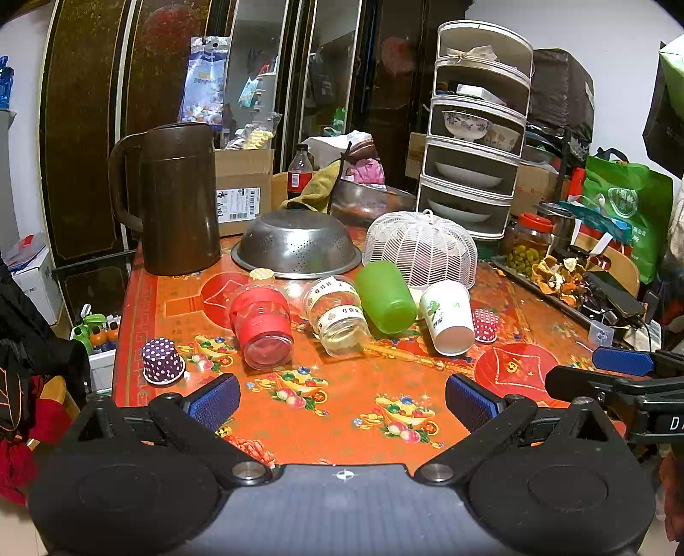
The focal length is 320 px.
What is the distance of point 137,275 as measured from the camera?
1.592ft

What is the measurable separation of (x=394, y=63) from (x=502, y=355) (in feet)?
4.354

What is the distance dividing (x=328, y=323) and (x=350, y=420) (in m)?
0.104

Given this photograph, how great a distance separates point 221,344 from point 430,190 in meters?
0.576

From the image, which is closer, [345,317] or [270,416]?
[270,416]

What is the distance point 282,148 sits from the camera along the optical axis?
3.641ft

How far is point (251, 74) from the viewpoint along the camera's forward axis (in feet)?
2.889

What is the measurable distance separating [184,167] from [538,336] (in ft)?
2.073

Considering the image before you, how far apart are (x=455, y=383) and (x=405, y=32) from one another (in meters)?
1.561

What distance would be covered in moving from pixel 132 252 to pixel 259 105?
704 millimetres

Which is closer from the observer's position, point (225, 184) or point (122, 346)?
point (122, 346)

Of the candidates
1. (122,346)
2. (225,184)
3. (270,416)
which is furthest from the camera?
(225,184)

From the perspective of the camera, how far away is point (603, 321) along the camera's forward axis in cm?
45.9

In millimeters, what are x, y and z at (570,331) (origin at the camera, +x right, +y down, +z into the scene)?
(409, 51, 460)

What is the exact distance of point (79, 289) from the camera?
89.6 cm

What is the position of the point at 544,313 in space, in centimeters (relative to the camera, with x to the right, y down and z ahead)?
(38.3, 2.0, 51.2)

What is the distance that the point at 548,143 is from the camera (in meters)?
0.809

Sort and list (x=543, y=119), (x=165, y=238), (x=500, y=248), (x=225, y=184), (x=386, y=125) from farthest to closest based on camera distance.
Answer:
(x=386, y=125), (x=543, y=119), (x=500, y=248), (x=225, y=184), (x=165, y=238)

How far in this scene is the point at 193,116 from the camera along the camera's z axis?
809 millimetres

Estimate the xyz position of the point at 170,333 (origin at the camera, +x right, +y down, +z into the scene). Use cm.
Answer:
(-21.7, 3.9, 36.4)

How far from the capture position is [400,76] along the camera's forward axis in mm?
1150

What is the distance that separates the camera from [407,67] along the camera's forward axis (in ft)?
3.740

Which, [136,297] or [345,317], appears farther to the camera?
[136,297]
